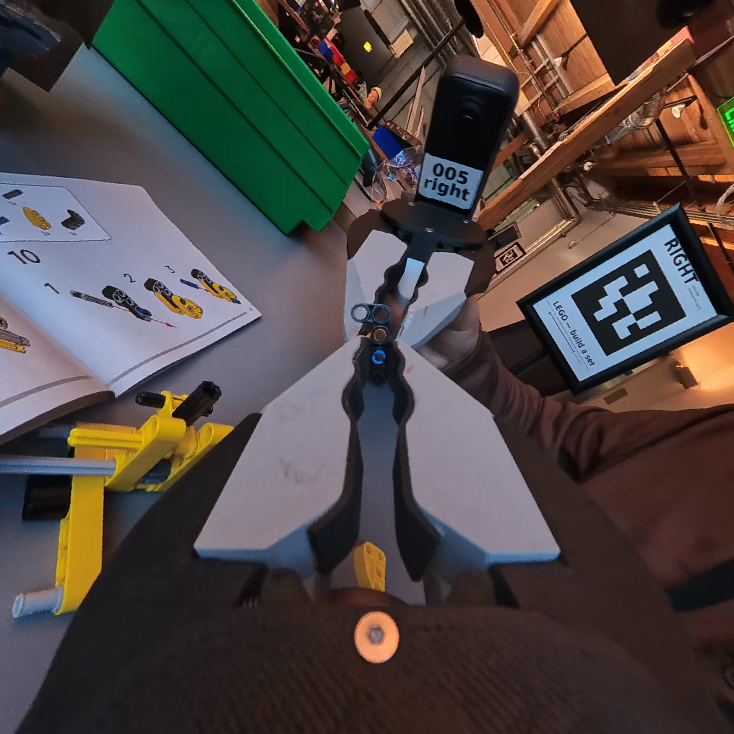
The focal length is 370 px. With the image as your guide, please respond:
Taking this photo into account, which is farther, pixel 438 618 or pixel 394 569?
pixel 394 569

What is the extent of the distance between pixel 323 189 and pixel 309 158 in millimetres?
26

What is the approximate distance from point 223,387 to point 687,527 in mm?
315

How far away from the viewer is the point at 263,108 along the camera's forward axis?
12.12 inches

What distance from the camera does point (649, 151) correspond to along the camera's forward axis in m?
4.311

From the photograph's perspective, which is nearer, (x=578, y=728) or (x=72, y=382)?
(x=578, y=728)

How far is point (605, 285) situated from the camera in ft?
2.328

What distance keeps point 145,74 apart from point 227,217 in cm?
12.8

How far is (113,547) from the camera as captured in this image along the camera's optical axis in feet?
0.371

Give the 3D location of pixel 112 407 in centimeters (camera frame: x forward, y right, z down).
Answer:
(14.0, -9.4, 1.5)

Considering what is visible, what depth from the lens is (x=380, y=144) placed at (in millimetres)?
2377

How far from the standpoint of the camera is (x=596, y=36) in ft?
9.917

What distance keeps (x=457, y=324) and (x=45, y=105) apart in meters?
0.278

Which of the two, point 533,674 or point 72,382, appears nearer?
point 533,674

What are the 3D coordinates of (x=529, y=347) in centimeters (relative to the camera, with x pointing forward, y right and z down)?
(128.8, 57.4, -6.4)

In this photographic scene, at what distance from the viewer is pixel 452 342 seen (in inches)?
11.71

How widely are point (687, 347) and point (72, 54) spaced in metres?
6.186

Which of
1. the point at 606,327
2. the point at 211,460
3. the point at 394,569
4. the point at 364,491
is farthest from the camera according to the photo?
the point at 606,327

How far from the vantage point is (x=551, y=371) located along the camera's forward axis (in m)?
0.908

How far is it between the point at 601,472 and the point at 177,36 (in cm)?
49.0

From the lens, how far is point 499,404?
380 mm

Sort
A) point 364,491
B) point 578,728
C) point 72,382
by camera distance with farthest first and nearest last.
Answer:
point 364,491, point 72,382, point 578,728

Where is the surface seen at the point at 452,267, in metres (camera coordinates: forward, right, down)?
(0.212, 0.049, -0.057)
